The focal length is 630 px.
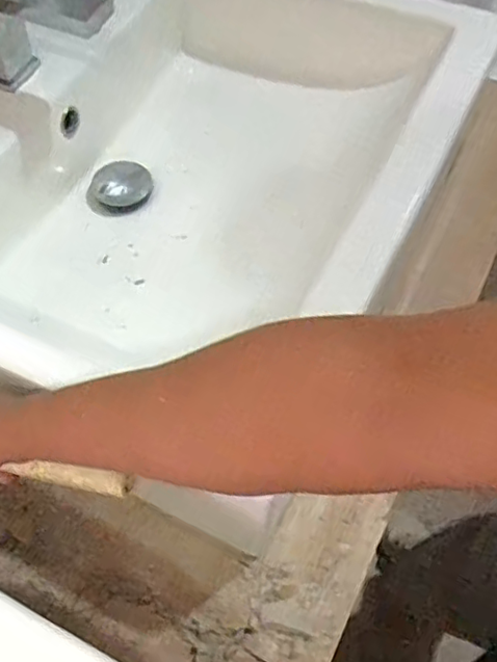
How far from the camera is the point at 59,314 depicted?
58.3 cm

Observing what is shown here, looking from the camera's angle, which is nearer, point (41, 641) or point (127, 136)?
point (41, 641)

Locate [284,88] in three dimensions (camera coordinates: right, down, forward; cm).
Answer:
(3.9, -28.2, 77.1)

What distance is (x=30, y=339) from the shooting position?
0.552 metres

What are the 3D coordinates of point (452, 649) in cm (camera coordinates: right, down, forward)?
(33.7, 53.2, 106.7)

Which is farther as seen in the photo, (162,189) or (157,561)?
(162,189)

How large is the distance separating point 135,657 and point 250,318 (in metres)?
0.311

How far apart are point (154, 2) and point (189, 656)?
0.731 m

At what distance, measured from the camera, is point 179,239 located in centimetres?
66.9

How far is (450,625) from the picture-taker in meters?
1.102

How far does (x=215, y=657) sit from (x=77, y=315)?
32.2cm

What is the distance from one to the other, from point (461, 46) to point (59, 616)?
691 mm

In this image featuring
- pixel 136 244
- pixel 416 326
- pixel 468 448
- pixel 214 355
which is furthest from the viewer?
pixel 136 244

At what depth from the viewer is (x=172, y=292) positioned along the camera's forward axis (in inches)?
24.55

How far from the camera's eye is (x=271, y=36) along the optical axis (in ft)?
2.564

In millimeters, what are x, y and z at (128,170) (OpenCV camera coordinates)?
(-135, -176, 703)

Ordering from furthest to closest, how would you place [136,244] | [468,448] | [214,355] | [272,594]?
1. [136,244]
2. [272,594]
3. [214,355]
4. [468,448]

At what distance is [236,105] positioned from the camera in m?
0.771

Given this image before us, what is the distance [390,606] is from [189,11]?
0.997 m

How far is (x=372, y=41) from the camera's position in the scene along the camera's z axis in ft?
2.390

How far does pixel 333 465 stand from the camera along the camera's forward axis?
0.912ft

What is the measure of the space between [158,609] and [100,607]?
0.154 ft
